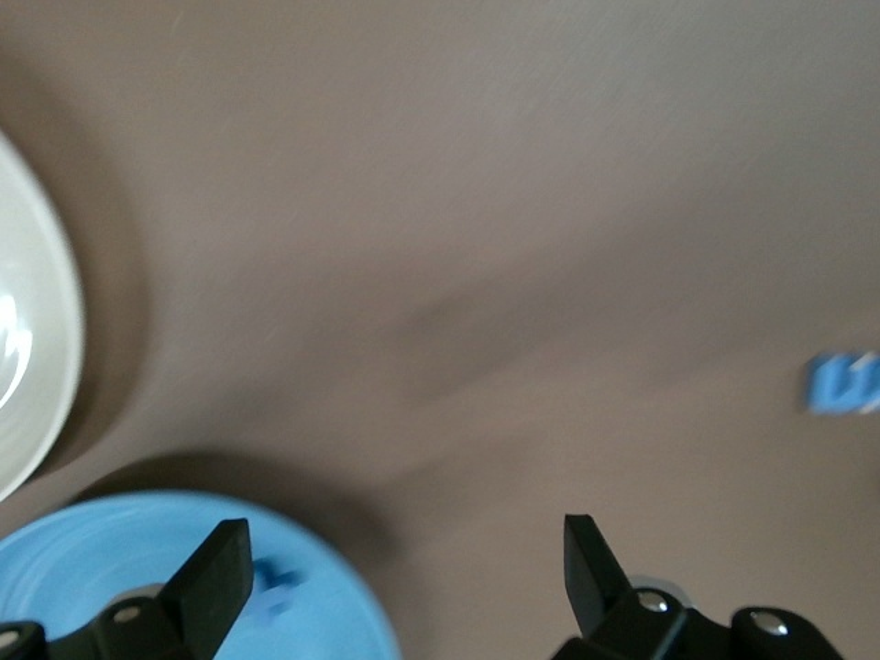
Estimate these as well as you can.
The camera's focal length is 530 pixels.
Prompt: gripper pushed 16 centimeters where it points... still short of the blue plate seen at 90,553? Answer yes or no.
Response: No

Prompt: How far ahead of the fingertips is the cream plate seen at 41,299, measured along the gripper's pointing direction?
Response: Around 0.055 meters

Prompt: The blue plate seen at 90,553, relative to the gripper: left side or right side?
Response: Left

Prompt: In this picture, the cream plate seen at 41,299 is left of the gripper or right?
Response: Left

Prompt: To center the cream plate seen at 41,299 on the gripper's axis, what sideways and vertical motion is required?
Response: Left 0.148 meters, then up 0.067 meters

